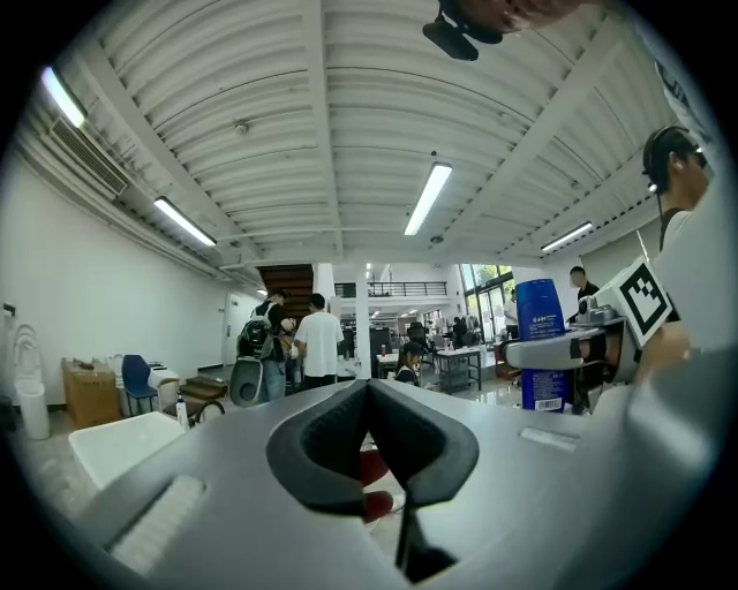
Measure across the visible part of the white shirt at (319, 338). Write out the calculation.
True span ≈ 67.9 cm
Edge pixels: (313, 313), (328, 374)
Span in pixels = √((328 - 313)² + (374 - 313)²) = 63 px
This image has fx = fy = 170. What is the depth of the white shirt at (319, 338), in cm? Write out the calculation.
Distance from the camera = focal length × true span / span in pixels = 170 × 67.9 / 63 = 183.2 cm
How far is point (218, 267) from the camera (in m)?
3.150
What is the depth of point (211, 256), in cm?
304.7
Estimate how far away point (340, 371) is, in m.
2.356
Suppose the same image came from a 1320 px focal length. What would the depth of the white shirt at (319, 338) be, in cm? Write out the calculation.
Distance from the camera = focal length × true span / span in pixels = 1320 × 67.9 / 63 = 1422.7 cm
